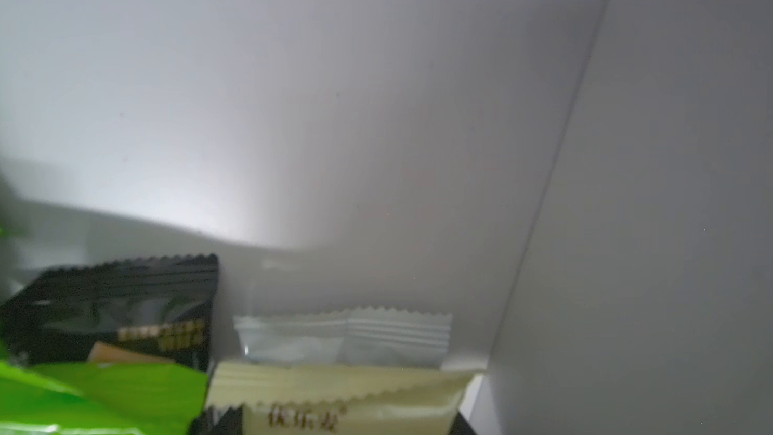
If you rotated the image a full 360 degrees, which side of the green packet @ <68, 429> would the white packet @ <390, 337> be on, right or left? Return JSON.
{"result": "right"}
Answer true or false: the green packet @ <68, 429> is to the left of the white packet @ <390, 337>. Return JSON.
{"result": "true"}
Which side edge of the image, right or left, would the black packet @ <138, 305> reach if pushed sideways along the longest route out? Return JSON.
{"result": "right"}
